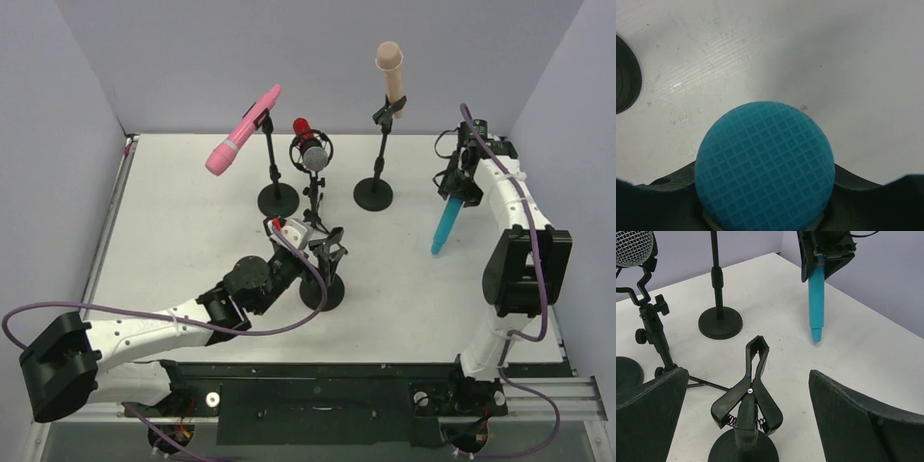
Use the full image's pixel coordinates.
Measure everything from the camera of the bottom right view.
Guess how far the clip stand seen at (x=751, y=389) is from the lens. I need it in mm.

Around 155 millimeters.

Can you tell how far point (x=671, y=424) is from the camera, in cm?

Somewhere near 11.9 centimeters.

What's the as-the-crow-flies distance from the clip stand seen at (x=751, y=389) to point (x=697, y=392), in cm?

Straight line: 27.0 centimeters.

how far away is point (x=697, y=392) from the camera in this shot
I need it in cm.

Maybe 38.8 centimeters.

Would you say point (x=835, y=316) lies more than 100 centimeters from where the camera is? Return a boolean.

False

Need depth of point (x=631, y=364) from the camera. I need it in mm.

I'd say 394 millimeters.

